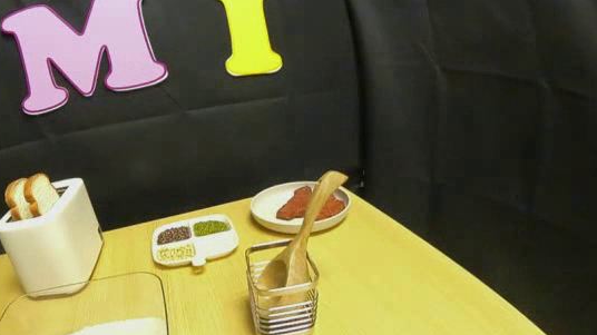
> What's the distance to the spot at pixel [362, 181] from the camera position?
Roughly 1.247 meters from the viewpoint.
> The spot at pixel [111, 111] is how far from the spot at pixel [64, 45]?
Straight line: 0.224 meters.
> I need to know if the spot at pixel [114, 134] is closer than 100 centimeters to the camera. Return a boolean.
True
